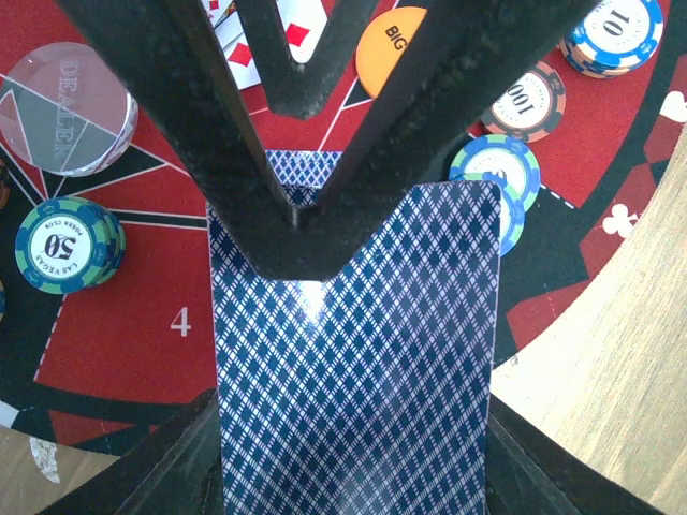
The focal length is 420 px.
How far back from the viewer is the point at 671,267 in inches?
7.48

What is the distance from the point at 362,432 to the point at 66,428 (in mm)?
178

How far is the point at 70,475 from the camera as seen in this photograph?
19.1cm

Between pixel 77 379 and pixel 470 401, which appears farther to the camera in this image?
pixel 77 379

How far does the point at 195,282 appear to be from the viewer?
192 mm

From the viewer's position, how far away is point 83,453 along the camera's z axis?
0.19 metres

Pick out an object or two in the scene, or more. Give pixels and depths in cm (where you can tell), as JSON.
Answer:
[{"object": "clear dealer button", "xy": [64, 108]}, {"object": "orange disc", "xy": [392, 48], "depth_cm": 19.2}]

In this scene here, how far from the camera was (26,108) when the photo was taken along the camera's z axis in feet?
0.62

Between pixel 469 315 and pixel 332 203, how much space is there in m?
0.03

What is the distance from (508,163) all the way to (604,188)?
0.05 meters

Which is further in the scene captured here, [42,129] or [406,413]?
[42,129]

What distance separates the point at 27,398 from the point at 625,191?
0.947 feet

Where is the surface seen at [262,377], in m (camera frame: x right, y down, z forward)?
(-0.014, 0.020, 0.075)

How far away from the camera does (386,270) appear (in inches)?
2.89

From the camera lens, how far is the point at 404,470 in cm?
7.7

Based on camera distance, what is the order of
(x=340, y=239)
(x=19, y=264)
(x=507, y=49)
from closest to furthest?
(x=507, y=49) → (x=340, y=239) → (x=19, y=264)

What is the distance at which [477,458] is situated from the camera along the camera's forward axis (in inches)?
2.41

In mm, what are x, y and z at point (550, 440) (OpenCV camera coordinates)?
(33, 28, 65)
